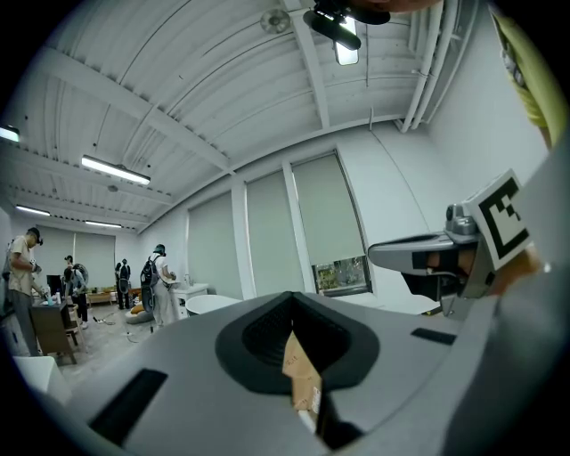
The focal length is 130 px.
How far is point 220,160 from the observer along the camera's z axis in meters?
1.931

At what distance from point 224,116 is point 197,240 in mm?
2416

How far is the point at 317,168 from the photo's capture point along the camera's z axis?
1.934 metres

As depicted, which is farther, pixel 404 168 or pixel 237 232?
pixel 237 232

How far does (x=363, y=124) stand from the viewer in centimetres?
150.5

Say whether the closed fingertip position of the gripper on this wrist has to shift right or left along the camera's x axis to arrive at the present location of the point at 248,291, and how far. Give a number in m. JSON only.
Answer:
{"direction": "left", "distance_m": 0.589}

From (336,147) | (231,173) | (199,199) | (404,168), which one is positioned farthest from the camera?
(199,199)

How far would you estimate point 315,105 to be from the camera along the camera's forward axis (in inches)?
55.00

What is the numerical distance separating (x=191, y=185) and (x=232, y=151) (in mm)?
1265

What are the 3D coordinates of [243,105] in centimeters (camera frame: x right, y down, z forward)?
(-52.8, -146.9, 125.7)

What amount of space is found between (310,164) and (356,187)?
81.3 cm

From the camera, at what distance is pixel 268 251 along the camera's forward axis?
6.636ft

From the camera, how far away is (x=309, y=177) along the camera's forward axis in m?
1.958

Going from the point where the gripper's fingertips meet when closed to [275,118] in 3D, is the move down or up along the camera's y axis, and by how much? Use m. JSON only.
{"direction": "up", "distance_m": 1.526}

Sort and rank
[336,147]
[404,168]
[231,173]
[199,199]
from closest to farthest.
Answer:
1. [404,168]
2. [336,147]
3. [231,173]
4. [199,199]

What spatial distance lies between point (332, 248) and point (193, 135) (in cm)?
245.5

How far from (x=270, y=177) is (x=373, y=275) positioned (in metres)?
2.113

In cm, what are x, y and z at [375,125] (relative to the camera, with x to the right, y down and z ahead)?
(136.4, -157.8, 156.6)

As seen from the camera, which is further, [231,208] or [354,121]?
[231,208]

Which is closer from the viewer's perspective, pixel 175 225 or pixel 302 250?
pixel 302 250

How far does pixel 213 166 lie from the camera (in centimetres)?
218.7

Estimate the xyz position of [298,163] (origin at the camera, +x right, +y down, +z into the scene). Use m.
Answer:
(0.186, -1.022, 2.045)

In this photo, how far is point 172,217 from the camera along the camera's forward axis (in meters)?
2.936

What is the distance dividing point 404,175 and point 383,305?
1.688m

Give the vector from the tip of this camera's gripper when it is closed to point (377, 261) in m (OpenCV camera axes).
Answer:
(0.112, -0.007, 0.047)

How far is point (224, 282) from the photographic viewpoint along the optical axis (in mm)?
2192

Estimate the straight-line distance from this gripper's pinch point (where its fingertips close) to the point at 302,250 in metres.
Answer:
1.692
